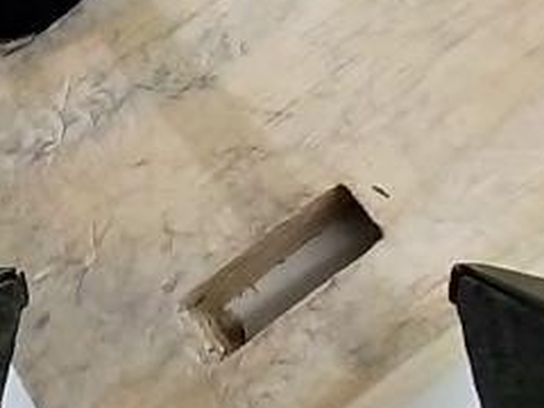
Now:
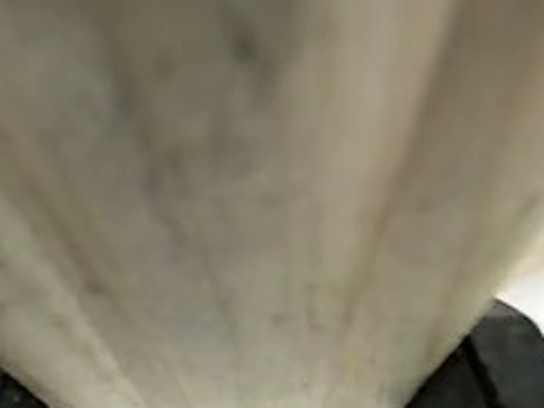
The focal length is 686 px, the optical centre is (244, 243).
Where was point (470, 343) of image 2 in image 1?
on the gripper
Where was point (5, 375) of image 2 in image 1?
on the gripper
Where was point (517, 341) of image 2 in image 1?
on the gripper
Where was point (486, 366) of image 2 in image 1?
on the gripper
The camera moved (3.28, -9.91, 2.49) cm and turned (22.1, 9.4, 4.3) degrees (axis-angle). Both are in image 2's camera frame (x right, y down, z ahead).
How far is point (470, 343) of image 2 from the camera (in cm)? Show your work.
Same point in image 1: it moves with the camera, so can't triangulate
Depth ≈ 7.0 cm
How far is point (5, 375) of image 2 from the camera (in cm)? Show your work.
Same point in image 1: it moves with the camera, so can't triangulate
Depth ≈ 6.9 cm
